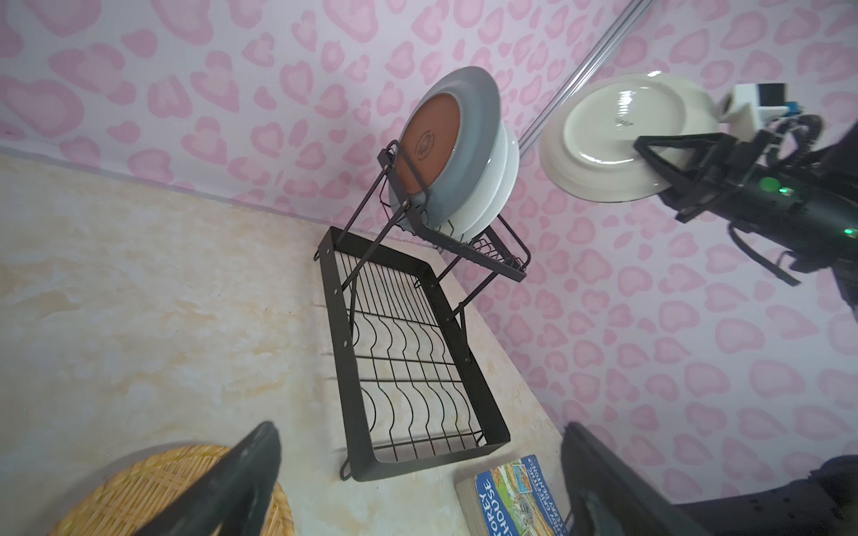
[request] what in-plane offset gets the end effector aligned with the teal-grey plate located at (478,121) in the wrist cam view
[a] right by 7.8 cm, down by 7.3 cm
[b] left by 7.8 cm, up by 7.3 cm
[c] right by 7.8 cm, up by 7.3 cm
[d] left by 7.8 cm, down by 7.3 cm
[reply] [c]
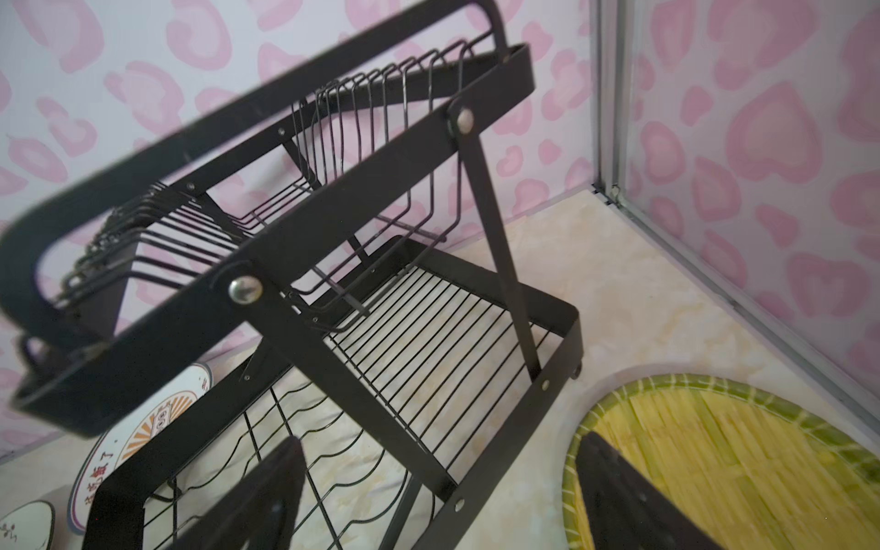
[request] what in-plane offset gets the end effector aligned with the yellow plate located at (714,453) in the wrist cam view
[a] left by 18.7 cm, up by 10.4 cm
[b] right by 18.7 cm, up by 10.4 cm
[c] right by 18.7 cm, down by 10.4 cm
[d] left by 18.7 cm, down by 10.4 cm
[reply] [c]
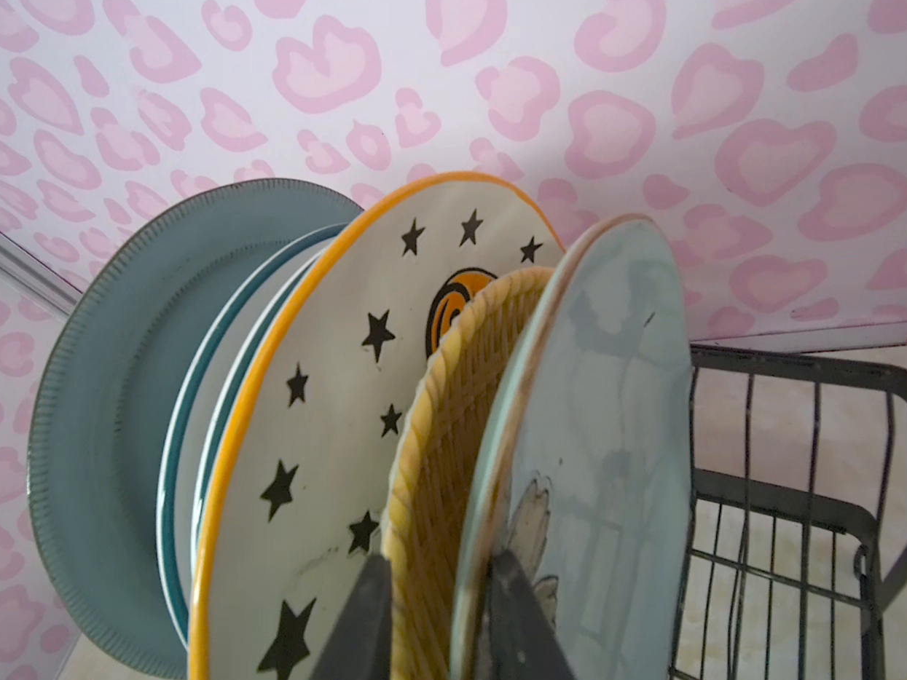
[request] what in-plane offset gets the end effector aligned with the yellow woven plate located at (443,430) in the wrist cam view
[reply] Right by 0.3 cm, up by 1.1 cm.
